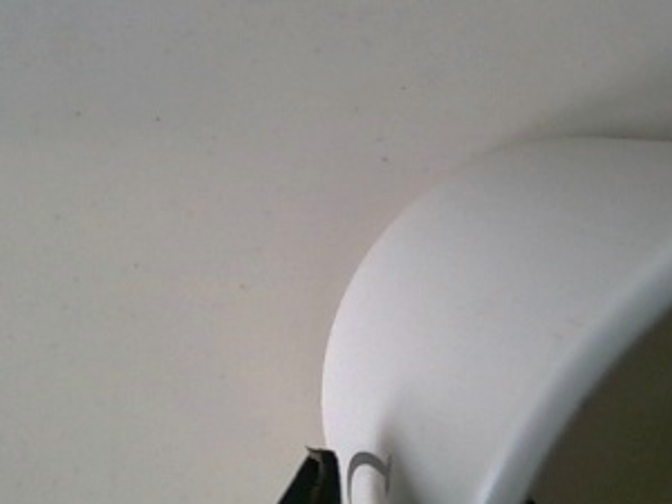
Depth estimate for the spot at pixel (303, 126), please. In centimetres, please. Round it.
Answer: 15 cm
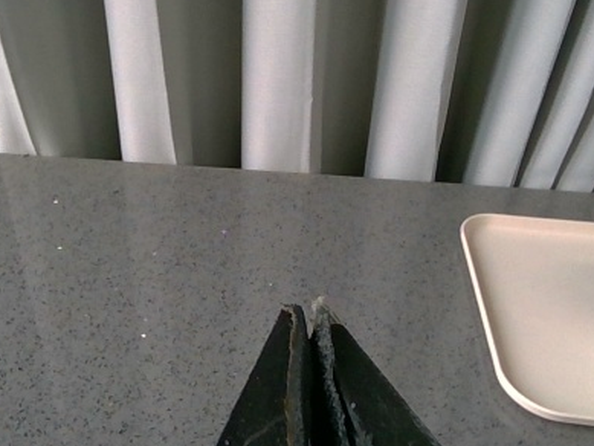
Depth estimate for the spot at pixel (535, 232), please. In centimetres, please. Round it.
Answer: 57 cm
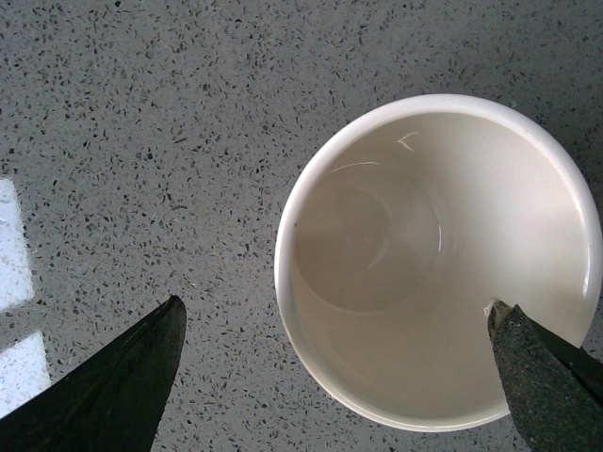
Depth estimate for the spot at pixel (593, 173), please. In centimetres, please. Round it.
Answer: 19 cm
